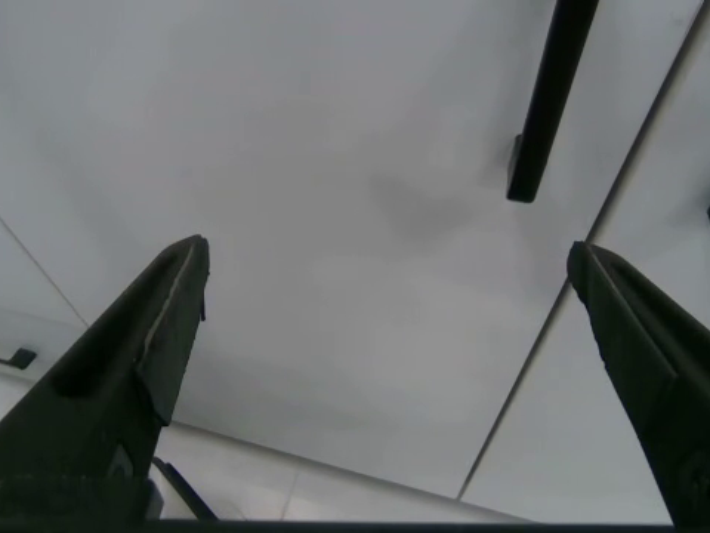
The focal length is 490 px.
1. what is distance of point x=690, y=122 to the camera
18.4cm.
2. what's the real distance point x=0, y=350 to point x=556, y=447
Looks like 70.0cm.
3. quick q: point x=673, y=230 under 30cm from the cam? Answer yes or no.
Yes
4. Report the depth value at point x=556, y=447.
Approximately 40.0cm.
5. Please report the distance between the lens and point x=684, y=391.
The depth is 8.1cm.
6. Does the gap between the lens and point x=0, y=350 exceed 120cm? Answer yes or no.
No
